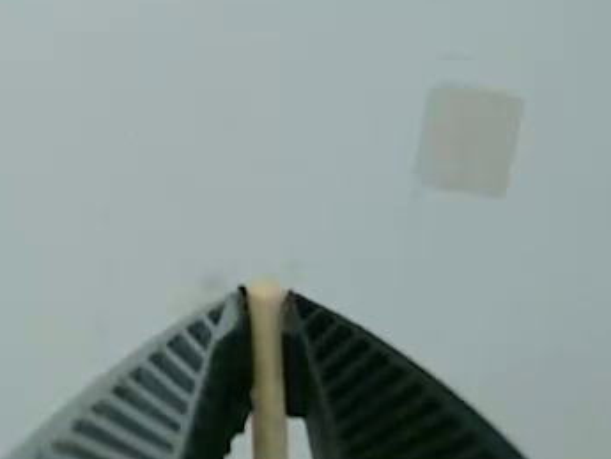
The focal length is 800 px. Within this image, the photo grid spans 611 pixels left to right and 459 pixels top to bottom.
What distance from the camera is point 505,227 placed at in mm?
423

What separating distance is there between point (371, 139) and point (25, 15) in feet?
0.561

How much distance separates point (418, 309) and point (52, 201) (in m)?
0.192

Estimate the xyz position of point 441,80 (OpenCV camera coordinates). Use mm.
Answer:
(69, -76, 401)

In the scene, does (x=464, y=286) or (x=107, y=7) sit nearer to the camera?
(x=107, y=7)

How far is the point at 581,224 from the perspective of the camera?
1.407 feet

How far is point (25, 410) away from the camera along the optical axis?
0.397 metres

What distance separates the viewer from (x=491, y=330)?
433mm

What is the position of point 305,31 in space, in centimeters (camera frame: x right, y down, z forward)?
(0.0, -9.6, 38.4)

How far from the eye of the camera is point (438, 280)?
0.424 metres

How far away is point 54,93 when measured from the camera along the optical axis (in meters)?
0.364

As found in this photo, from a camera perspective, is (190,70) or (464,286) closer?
(190,70)

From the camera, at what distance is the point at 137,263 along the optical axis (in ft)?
1.283

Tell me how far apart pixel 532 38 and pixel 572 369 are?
18.3 cm

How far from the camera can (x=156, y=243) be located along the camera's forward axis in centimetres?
39.1

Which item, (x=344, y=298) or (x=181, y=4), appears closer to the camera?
(x=181, y=4)

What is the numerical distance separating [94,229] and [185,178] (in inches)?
1.90

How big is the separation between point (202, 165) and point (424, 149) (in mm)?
113

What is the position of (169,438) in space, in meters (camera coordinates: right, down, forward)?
(-0.015, 0.023, 0.093)

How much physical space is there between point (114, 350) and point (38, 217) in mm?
74

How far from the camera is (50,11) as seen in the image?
0.356 metres
